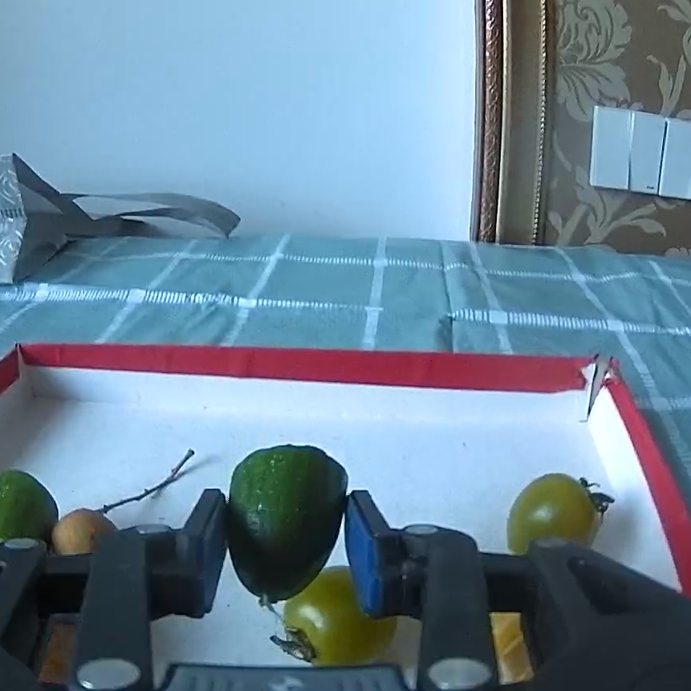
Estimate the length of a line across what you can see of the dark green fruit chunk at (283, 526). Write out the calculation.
Actual size ≈ 3.5 cm
Opposite edges: (276, 600), (292, 445)
Size in the image = √((292 − 276)² + (600 − 445)²) = 156 px
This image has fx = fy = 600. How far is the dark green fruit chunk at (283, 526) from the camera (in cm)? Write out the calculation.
Depth = focal length × actual size / size in the image = 600 × 3.5 / 156 = 13.5 cm
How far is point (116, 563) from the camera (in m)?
0.081
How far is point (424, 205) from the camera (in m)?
0.677
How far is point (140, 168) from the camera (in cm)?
73.3
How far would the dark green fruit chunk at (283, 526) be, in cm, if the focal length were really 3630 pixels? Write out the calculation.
Depth = focal length × actual size / size in the image = 3630 × 3.5 / 156 = 81.4 cm
